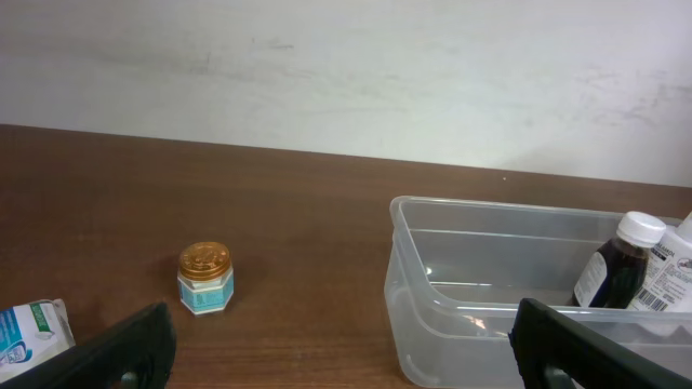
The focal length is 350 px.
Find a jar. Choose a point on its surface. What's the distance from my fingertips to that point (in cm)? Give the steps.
Where the fingertips would meet: pixel (343, 319), depth ≈ 9.5 cm
Jar: pixel (205, 269), depth ≈ 27.6 cm
Ahead = object depth - fingertip depth = 27.6 - 9.5 = 18.1 cm
Right of the fingertips ≈ -11.0 cm
Down from the fingertips ≈ 2.5 cm
Straight-line distance = sqrt(ahead^2 + right^2 + down^2) = sqrt(18.1^2 + (-11.0)^2 + 2.5^2) = 21.3 cm
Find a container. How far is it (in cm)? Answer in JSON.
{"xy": [483, 254], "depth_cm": 35.0}
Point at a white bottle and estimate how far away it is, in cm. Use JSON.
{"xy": [664, 295], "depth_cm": 32.6}
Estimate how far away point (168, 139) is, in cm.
58.9
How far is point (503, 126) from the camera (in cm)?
64.4
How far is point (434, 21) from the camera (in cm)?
54.4
